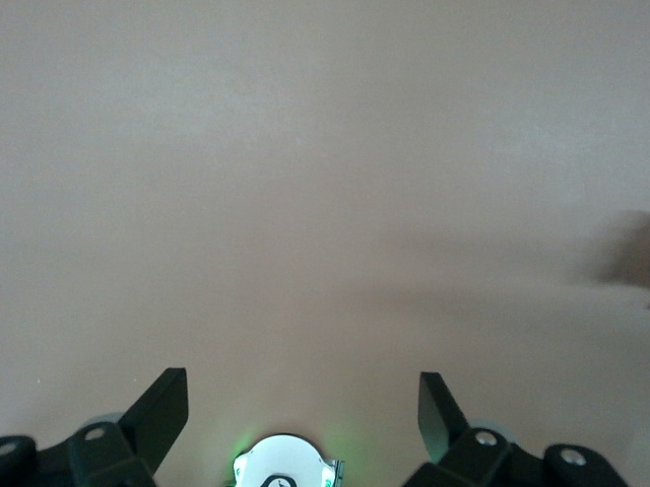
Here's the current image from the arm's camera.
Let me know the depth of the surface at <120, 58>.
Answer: 57.7 cm.
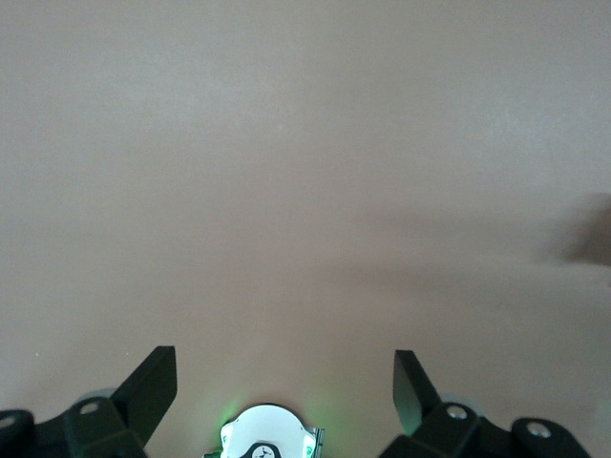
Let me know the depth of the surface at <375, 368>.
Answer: 66.9 cm.
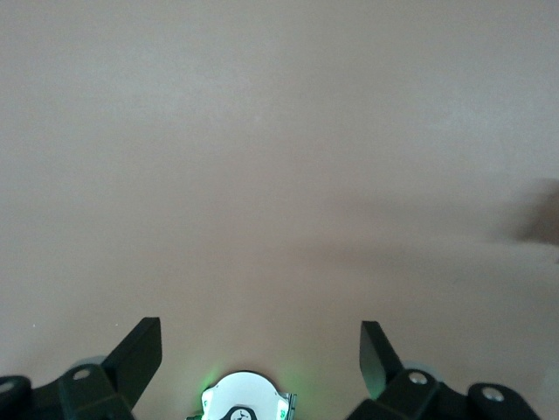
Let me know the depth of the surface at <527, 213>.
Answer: 60.0 cm.
